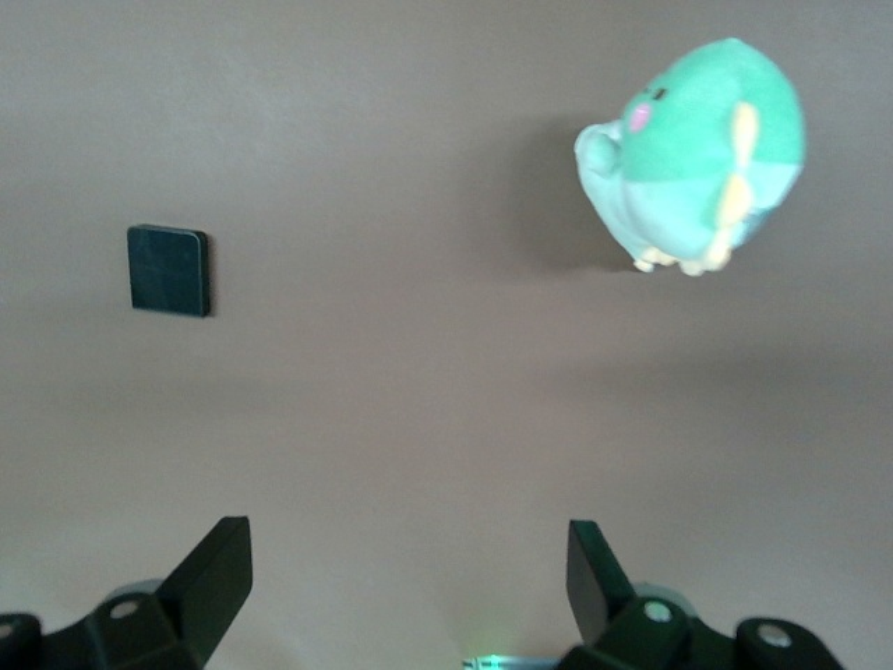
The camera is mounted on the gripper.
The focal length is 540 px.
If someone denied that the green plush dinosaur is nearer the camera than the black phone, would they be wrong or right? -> wrong
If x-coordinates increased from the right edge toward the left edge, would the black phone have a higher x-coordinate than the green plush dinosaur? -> yes
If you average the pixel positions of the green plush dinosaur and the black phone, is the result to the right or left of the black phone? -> right
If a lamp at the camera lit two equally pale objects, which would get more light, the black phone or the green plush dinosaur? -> the green plush dinosaur
